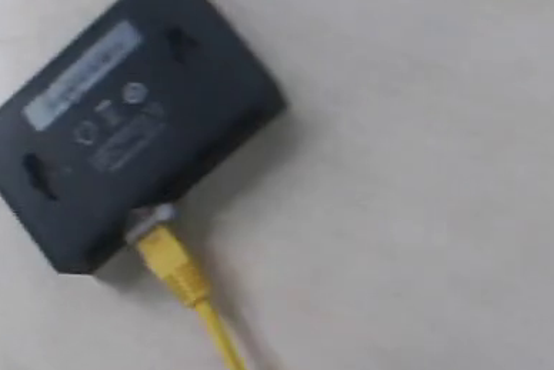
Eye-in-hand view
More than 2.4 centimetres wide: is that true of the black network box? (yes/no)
yes
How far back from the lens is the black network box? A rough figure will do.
20 centimetres, roughly.
